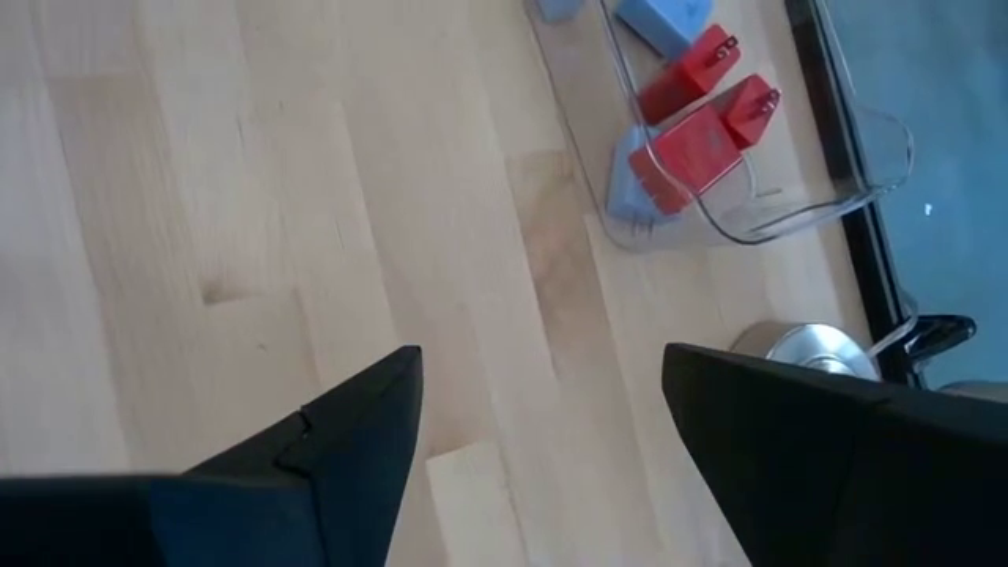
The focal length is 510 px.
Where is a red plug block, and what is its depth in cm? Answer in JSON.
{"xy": [747, 104], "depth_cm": 33.1}
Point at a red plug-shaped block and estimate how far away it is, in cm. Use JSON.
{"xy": [687, 81], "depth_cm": 32.6}
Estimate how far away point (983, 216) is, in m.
1.84
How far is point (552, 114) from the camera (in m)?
0.35
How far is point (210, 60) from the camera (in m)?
0.28
